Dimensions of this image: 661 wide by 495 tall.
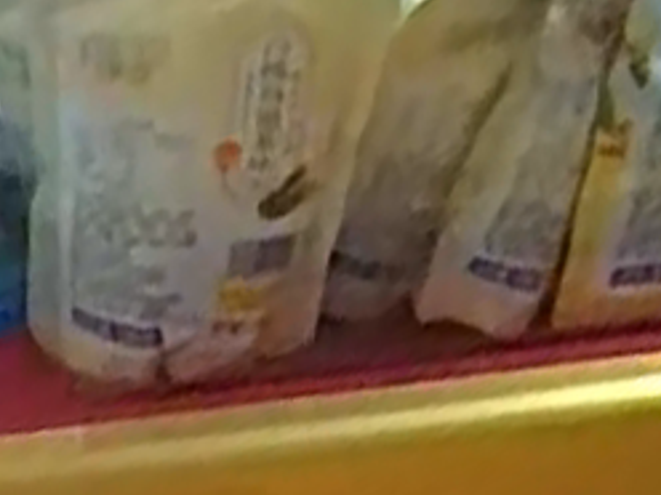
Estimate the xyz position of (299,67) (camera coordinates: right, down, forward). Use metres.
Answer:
(-0.008, -0.045, 0.461)

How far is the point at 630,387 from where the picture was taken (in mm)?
479

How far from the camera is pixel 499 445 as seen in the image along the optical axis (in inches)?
18.18

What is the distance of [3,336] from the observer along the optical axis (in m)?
0.521

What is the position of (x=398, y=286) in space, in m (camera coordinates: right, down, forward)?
(0.020, 0.011, 0.535)

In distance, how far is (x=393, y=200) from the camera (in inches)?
20.30

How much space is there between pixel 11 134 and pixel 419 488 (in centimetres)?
15.0

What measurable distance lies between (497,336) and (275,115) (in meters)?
0.114

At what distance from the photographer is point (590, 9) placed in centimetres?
50.3

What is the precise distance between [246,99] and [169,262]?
0.157 feet

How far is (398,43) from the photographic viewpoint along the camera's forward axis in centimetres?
47.8

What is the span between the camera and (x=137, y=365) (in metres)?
0.487

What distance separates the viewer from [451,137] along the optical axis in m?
0.515

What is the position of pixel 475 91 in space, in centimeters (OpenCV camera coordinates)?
(3.9, -4.3, 50.9)

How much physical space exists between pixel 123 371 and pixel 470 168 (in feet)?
0.376

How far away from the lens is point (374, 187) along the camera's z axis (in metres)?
0.507

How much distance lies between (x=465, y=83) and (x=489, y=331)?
0.251ft
